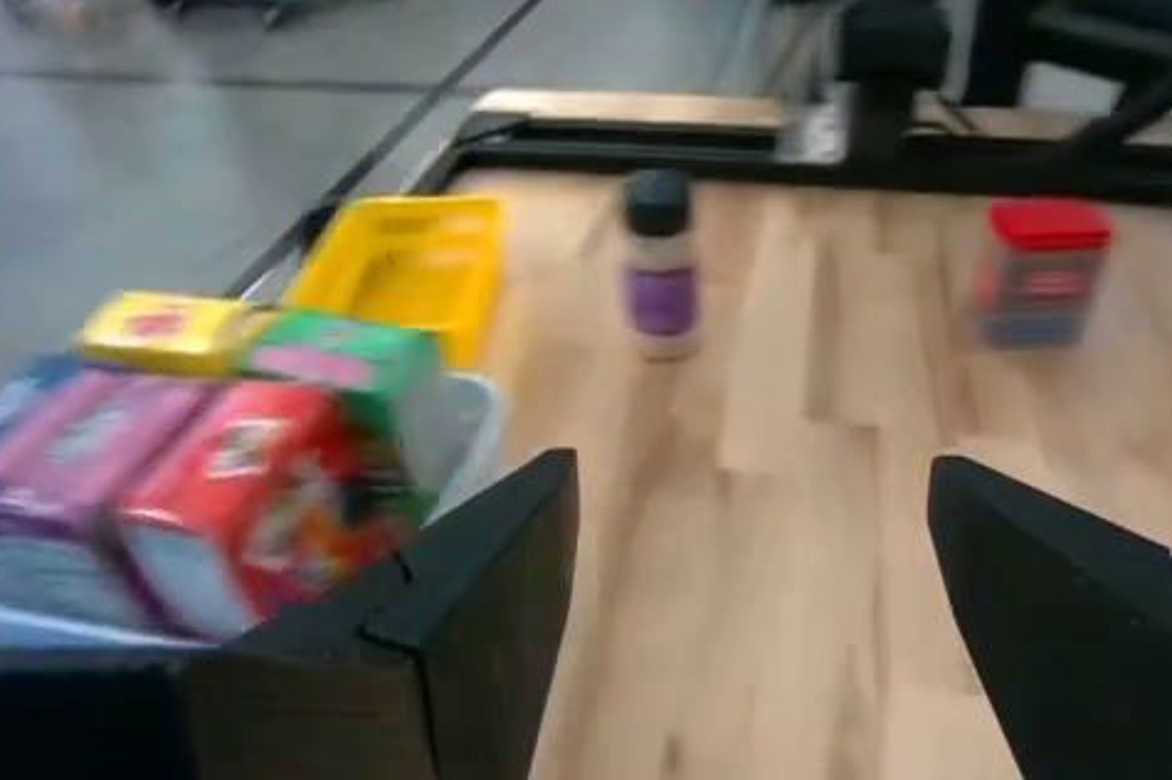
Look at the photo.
Please work out how wide the red box at <1042, 267> is. Answer in metres.

0.07 m

Find the depth of the jar at <657, 265>. Answer in metres.

0.46 m

